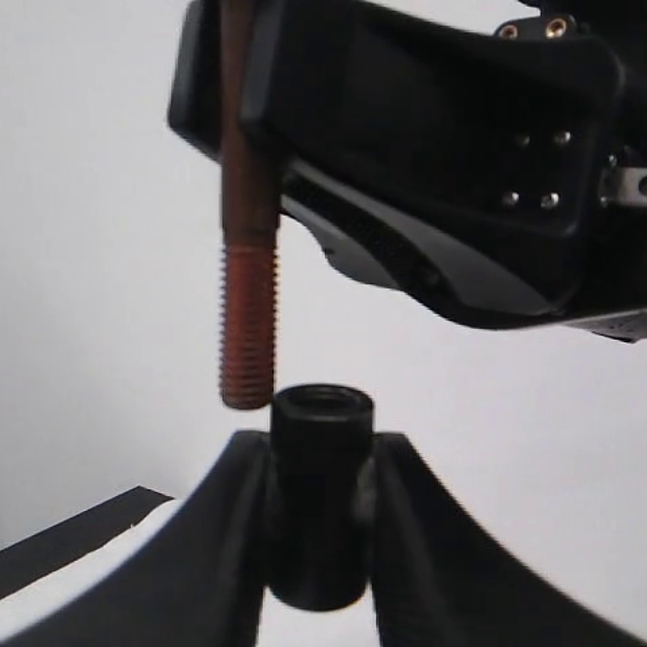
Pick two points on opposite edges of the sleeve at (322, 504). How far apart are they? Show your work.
Real size: about 3.5 cm
Endpoints: (322, 384), (322, 611)
Size in pixels = 611 - 384 = 227 px
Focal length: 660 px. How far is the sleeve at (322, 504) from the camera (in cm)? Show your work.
Distance = focal length * real size / size in pixels = 660 * 3.5 / 227 = 10.2 cm
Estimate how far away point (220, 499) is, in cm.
9.1
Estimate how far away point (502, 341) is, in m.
0.667
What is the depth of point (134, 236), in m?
0.832
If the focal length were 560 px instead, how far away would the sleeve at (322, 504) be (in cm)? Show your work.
Distance = focal length * real size / size in pixels = 560 * 3.5 / 227 = 8.6 cm
